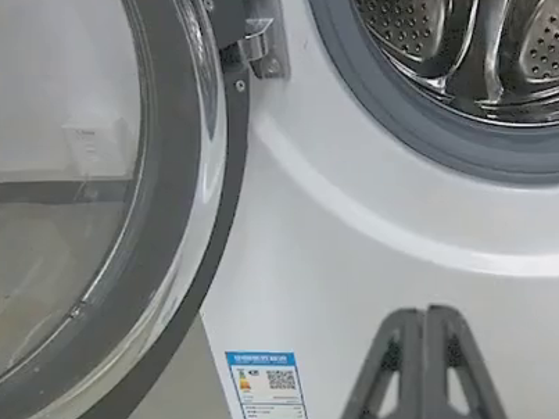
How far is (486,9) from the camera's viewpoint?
2.711 ft

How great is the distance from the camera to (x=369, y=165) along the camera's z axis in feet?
1.822

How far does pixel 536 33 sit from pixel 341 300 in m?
0.454

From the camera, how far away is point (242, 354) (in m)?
0.671

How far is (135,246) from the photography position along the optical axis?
42.6 centimetres

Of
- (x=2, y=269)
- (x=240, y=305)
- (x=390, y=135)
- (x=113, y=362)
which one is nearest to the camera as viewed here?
(x=113, y=362)

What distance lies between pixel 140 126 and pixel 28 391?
155 mm

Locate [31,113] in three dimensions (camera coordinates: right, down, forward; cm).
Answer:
(-12.1, -4.7, 38.3)

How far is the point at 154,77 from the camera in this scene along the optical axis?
0.383 metres

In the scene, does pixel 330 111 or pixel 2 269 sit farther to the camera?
pixel 330 111

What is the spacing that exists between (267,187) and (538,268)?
0.238m

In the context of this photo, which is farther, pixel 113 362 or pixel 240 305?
pixel 240 305

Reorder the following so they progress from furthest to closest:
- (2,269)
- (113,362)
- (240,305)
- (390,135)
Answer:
(240,305)
(390,135)
(2,269)
(113,362)

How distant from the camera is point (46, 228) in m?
0.404

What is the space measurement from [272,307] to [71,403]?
0.313m

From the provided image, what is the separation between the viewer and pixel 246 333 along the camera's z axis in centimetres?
65.6

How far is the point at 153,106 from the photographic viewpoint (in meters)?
0.396

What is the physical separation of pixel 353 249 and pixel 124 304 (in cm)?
23.8

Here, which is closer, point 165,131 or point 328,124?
point 165,131

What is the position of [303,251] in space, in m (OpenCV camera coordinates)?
(0.020, 0.037, 0.591)

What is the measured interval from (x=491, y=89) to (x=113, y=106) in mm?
606

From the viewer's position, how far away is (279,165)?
55.4 cm

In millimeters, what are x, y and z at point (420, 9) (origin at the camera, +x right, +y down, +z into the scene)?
(171, -245, 837)
